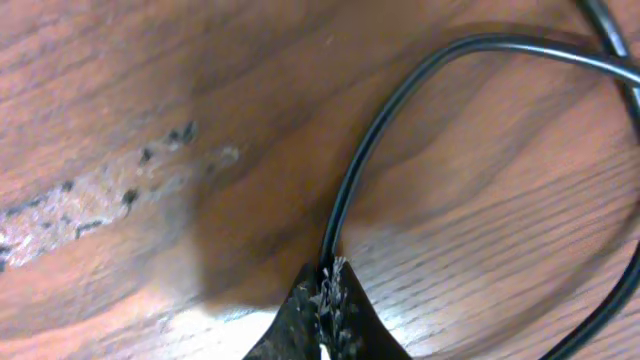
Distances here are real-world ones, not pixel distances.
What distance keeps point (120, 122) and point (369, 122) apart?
0.230 ft

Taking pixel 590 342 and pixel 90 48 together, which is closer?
pixel 90 48

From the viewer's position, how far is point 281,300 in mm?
101

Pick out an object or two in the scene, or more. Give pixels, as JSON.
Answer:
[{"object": "thin black cable", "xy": [389, 106]}]

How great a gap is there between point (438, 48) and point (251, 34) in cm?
5.2

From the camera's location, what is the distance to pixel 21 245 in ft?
0.31

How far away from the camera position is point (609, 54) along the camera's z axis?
0.09m

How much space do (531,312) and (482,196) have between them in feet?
0.14

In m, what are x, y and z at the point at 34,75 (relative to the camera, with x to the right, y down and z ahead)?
(-0.077, -0.028, 0.087)

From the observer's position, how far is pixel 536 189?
99mm

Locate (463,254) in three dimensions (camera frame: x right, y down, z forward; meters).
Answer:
(0.046, 0.024, 0.101)

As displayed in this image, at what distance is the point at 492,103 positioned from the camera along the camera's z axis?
0.09m

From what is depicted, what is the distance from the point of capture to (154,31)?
87 millimetres

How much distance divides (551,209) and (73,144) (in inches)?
5.63

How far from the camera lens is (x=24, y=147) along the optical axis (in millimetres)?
90

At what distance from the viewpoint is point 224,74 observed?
0.09m
